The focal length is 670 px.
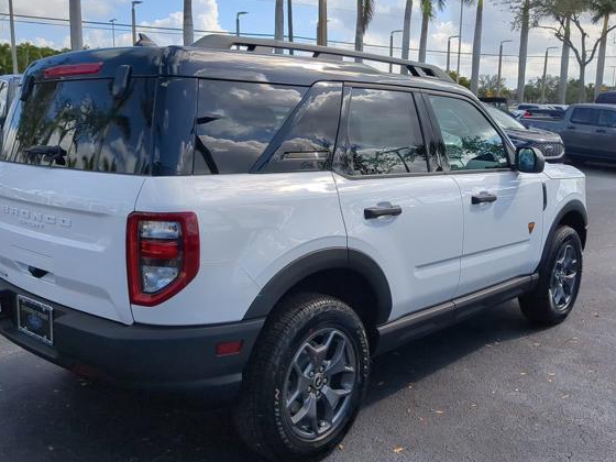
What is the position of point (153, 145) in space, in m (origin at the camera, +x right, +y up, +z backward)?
(-0.64, 0.35, -2.74)

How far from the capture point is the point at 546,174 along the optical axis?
16.2ft

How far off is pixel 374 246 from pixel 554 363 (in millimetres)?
1977

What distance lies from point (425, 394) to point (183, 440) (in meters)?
1.50

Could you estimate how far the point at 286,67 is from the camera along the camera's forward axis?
323 cm

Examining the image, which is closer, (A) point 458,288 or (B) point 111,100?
(B) point 111,100

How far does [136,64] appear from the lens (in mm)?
2888

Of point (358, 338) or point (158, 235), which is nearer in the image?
point (158, 235)

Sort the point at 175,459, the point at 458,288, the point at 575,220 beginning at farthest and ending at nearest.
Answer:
the point at 575,220 → the point at 458,288 → the point at 175,459

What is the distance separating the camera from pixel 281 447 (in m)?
3.05

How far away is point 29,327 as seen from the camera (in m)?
3.16

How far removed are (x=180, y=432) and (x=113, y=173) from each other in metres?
1.50

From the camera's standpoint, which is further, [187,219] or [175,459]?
[175,459]

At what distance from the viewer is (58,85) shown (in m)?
3.32

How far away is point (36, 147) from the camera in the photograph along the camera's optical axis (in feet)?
10.6

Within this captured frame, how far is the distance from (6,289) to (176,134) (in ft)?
4.32

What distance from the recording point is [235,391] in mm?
2854

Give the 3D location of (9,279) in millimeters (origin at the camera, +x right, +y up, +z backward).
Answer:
(-1524, -250, -3354)

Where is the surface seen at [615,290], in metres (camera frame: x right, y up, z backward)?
(2.94, -0.57, -6.43)

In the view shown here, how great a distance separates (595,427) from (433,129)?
1912 millimetres

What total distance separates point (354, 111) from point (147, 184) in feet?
4.27

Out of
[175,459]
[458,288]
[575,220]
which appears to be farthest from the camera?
[575,220]

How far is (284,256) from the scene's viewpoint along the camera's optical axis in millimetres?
2954
